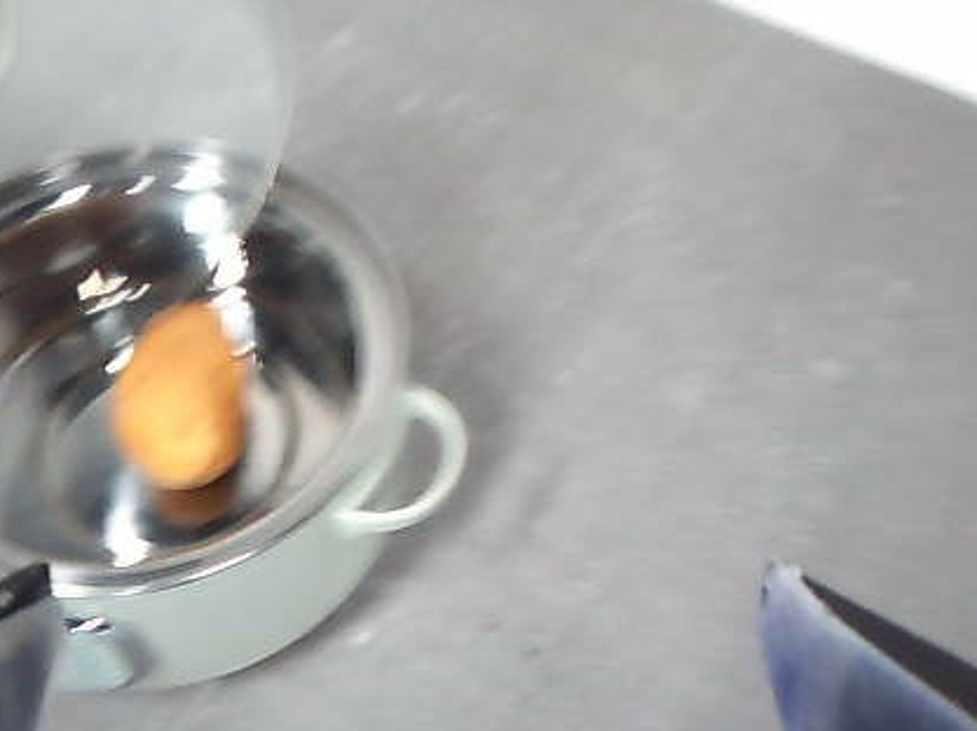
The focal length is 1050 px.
Could you estimate how far the pot @ [235, 612] is from the fingertips of the gripper? Roughly is fine.
Answer: 334 mm.
Is the orange-brown potato @ [181, 397] on the left or right of the gripper as seen in the photo?
Answer: Left.
Robot, how far forward along the gripper's pointing direction is the orange-brown potato @ [181, 397] from your fingertips? Roughly is fine.
Answer: 336 mm.
